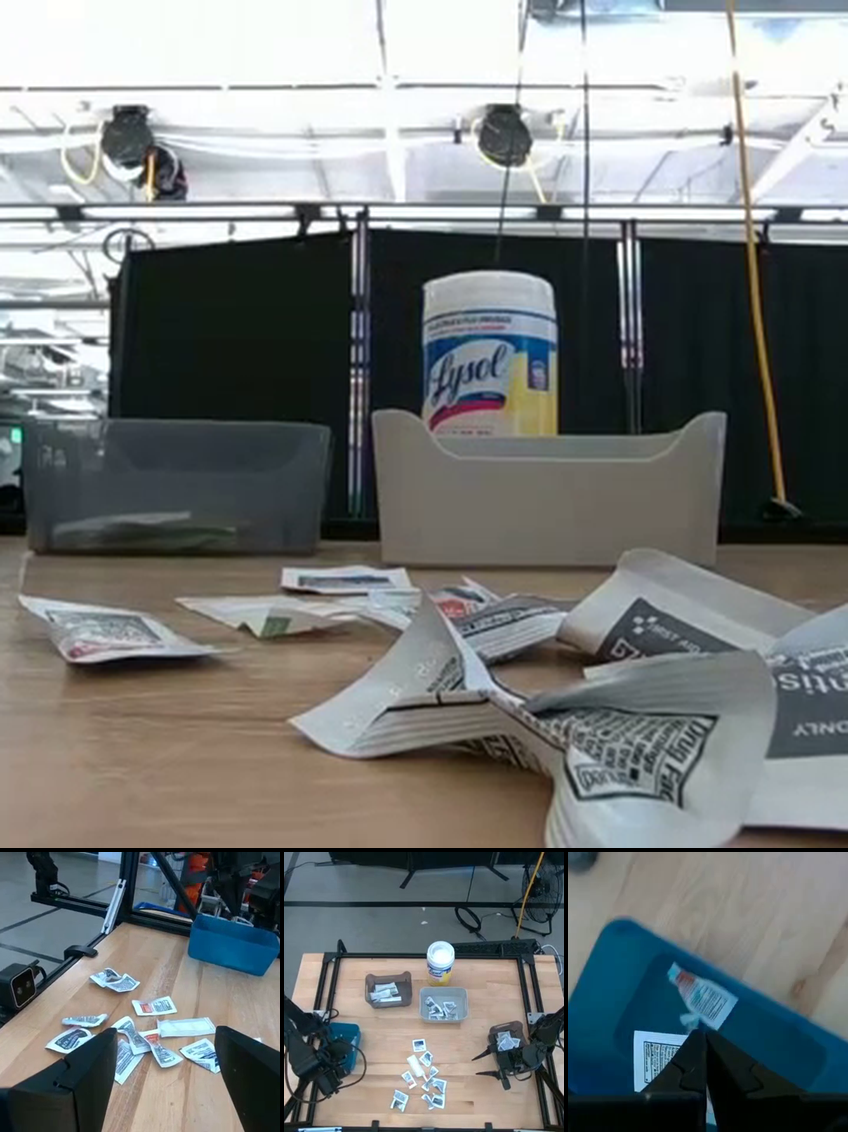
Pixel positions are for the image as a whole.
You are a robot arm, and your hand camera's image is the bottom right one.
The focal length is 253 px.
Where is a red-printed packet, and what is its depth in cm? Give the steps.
Location: (702, 997)
Opposite edges: (667, 973), (728, 1014)
Size in the image = sqrt((728 - 667)^2 + (1014 - 973)^2) = 73 px
Actual size: about 6.2 cm
Depth = focal length * actual size / size in the image = 253 * 6.2 / 73 = 21.5 cm
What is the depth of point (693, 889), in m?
0.216
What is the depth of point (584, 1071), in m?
0.219
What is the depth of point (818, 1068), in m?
0.182
